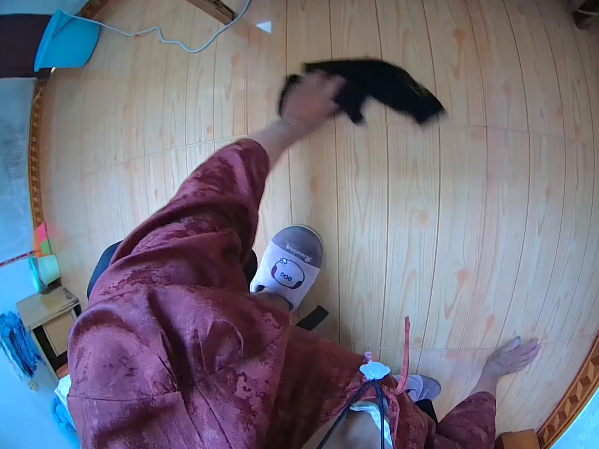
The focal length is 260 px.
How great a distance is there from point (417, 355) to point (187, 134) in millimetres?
807

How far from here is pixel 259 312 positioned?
18.2cm

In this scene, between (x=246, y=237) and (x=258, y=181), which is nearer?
(x=246, y=237)

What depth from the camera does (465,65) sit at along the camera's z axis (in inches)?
14.15

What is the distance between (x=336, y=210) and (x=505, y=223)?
1.149ft

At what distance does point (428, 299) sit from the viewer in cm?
49.3

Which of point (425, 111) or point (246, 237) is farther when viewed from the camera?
point (425, 111)

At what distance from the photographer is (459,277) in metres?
0.46

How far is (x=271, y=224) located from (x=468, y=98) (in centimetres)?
49.2

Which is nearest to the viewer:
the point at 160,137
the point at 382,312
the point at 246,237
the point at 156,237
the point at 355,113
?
the point at 156,237

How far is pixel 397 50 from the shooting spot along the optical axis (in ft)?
1.32

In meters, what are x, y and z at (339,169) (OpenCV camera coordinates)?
(0.078, -0.107, 0.502)

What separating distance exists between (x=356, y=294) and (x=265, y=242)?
0.765ft

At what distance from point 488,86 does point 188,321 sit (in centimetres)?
57.3

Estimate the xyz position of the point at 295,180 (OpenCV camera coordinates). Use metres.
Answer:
(-0.008, -0.091, 0.541)

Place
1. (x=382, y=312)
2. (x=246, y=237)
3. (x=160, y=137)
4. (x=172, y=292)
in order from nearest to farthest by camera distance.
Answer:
(x=172, y=292) < (x=246, y=237) < (x=382, y=312) < (x=160, y=137)

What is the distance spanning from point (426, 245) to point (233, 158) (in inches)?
15.26

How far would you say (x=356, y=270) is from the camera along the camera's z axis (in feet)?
1.76

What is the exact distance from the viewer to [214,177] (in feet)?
0.97

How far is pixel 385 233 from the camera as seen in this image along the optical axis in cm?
49.8

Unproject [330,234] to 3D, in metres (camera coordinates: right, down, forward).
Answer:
(0.063, 0.021, 0.542)

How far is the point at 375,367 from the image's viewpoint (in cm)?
22.2

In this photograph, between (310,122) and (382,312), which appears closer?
(310,122)
